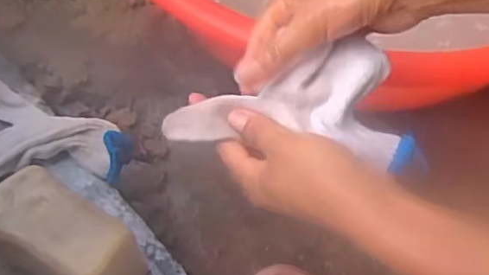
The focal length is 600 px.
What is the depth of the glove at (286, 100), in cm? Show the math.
Edges: (161, 123), (425, 163)
Actual size ≈ 17.1 cm
Apparent size = sqrt((425 - 161)^2 + (163 - 123)^2) = 267 px
Distance = focal length * actual size / apparent size = 600 * 17.1 / 267 = 38.4 cm
